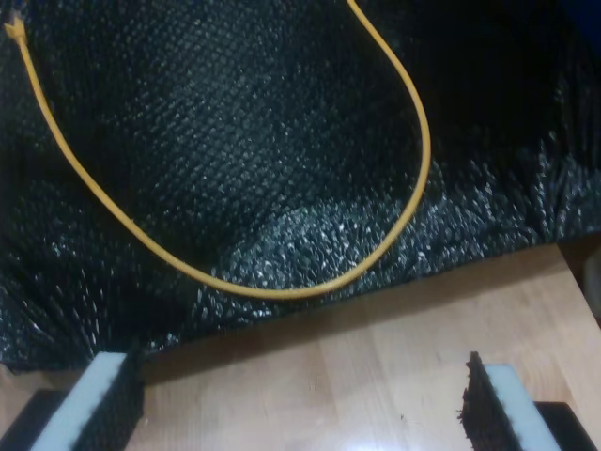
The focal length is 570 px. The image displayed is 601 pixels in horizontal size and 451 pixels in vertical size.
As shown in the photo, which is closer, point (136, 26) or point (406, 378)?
point (406, 378)

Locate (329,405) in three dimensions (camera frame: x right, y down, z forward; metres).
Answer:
(0.014, 0.118, 0.372)

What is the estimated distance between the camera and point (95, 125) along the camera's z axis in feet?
1.484

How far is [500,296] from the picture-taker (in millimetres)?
405

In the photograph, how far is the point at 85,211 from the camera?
0.418 meters

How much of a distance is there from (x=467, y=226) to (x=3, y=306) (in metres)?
0.319

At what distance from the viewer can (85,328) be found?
1.228 feet

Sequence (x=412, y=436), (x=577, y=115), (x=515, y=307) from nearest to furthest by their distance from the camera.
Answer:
1. (x=412, y=436)
2. (x=515, y=307)
3. (x=577, y=115)

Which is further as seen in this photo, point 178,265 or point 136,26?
point 136,26

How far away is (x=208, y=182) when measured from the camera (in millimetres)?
427

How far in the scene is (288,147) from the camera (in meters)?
0.444

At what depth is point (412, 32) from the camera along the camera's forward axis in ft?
1.650

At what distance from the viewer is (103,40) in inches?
19.44

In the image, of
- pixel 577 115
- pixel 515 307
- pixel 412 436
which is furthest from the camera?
pixel 577 115

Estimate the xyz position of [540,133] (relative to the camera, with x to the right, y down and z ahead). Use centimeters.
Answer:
(18.3, -7.0, 45.3)

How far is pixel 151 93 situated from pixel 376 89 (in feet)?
0.600

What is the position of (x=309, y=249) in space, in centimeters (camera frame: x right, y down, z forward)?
(0.1, 1.8, 40.0)

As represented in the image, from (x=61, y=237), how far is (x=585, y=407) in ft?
1.216

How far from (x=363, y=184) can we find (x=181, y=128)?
5.92 inches

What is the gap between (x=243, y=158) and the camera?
0.437 m

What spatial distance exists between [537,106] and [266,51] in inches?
8.99

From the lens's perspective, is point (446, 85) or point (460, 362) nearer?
point (460, 362)

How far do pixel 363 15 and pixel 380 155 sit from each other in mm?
145
